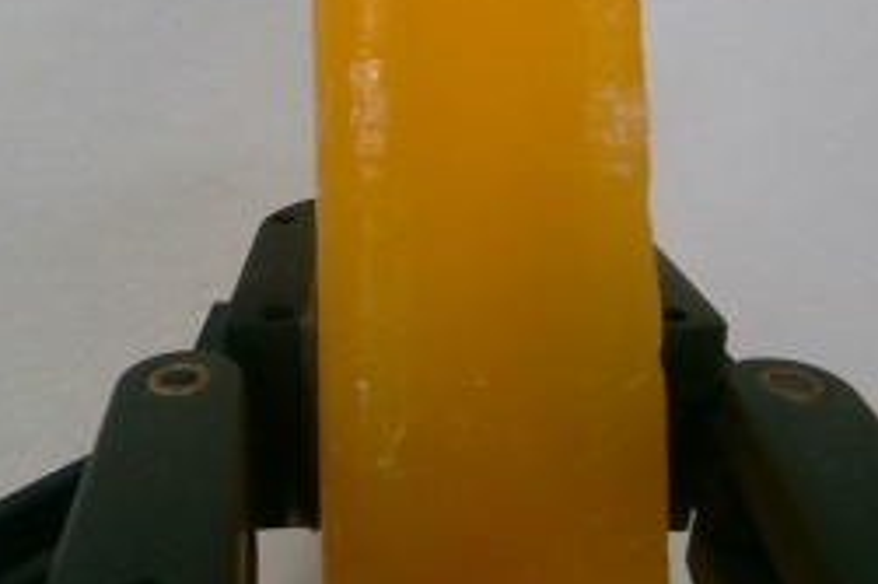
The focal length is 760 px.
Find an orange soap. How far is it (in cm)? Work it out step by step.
Pixel: (491, 379)
Edges: (318, 284), (654, 281)
Size in pixels = sqrt((654 - 318)^2 + (284 - 281)^2) = 336 px
Real size ≈ 3.4 cm
Depth = focal length * real size / size in pixels = 760 * 3.4 / 336 = 7.7 cm
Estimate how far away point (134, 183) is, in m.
0.164
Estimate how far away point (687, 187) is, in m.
0.169
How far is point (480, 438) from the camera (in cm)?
7.4
